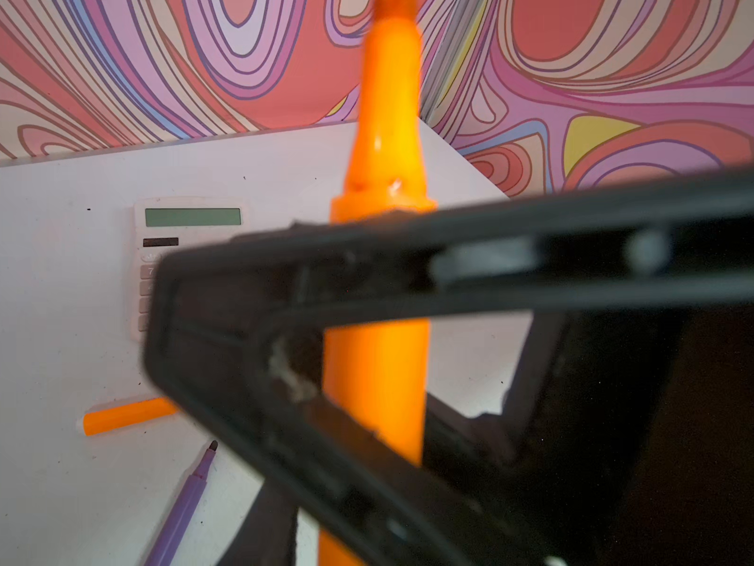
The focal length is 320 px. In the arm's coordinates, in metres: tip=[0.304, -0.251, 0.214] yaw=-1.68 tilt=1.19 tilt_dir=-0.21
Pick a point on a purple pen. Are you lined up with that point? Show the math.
Purple pen: at (165, 547)
Where the gripper would land if lowered straight down: (333, 461)
Error right in the image ≈ -0.068 m
Error up in the image ≈ -0.011 m
Image right, in the arm's axes = (cos(yaw), sin(yaw)) = (cos(-1.68), sin(-1.68)) = (-0.109, -0.994)
Image up, in the arm's axes = (-sin(yaw), cos(yaw)) = (0.994, -0.109)
Move = error right × image right + error up × image up = -0.068 × (-0.109, -0.994) + (-0.011) × (0.994, -0.109) = (-0.004, 0.069) m
Target = tip + move = (0.304, -0.251) + (-0.004, 0.069) = (0.300, -0.182) m
Length of the move = √((-0.004)² + 0.069²) = 0.069 m
Lined up (within 0.02 m)? 0.069 ≥ 0.02, so no
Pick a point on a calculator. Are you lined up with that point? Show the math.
Calculator: at (177, 222)
Where the gripper would land if lowered straight down: (333, 461)
Error right in the image ≈ -0.134 m
Error up in the image ≈ 0.247 m
Image right, in the arm's axes = (cos(yaw), sin(yaw)) = (cos(-1.68), sin(-1.68)) = (-0.109, -0.994)
Image up, in the arm's axes = (-sin(yaw), cos(yaw)) = (0.994, -0.109)
Move = error right × image right + error up × image up = -0.134 × (-0.109, -0.994) + 0.247 × (0.994, -0.109) = (0.260, 0.106) m
Target = tip + move = (0.304, -0.251) + (0.260, 0.106) = (0.564, -0.145) m
Length of the move = √(0.260² + 0.106²) = 0.281 m
Lined up (within 0.02 m)? 0.281 ≥ 0.02, so no
